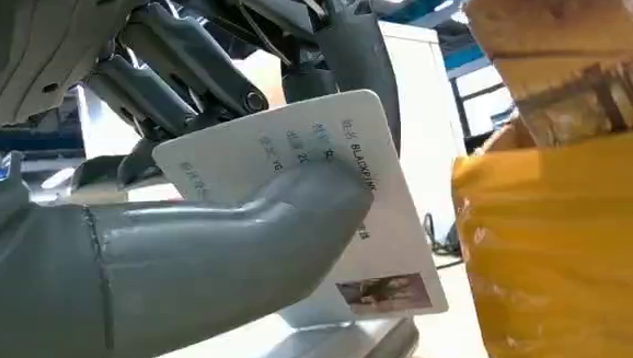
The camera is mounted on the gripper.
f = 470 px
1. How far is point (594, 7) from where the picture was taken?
3.0 inches.
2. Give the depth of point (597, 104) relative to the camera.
3.4 inches.
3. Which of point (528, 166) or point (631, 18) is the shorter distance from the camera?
Point (631, 18).
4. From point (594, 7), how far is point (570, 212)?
1.5 inches.
